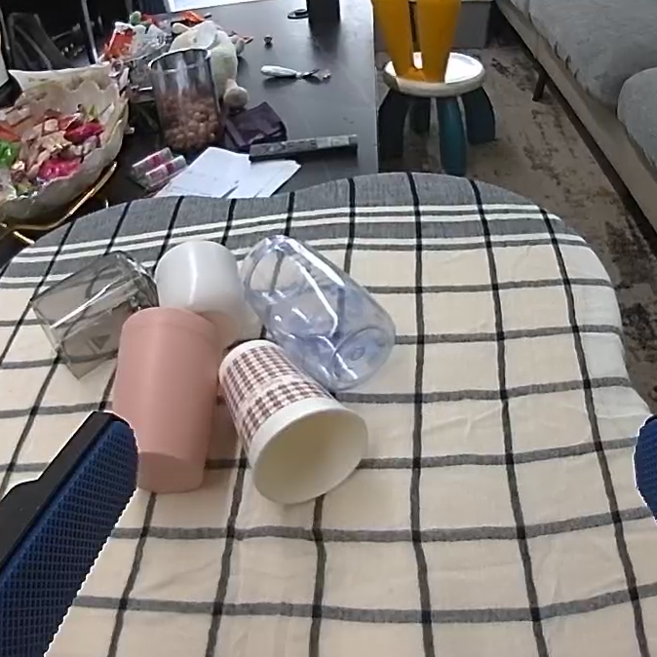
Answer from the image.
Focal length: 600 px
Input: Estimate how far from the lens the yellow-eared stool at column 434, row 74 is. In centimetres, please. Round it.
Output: It's roughly 142 cm from the lens.
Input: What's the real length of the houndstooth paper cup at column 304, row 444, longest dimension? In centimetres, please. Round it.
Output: My estimate is 10 cm.
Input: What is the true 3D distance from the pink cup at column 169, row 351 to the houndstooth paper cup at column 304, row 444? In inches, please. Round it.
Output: About 4 in, straight-line.
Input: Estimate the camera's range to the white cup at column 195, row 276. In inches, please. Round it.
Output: 17 in from the camera.
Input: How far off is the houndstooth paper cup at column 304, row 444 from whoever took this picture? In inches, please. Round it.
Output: It's about 13 in away.
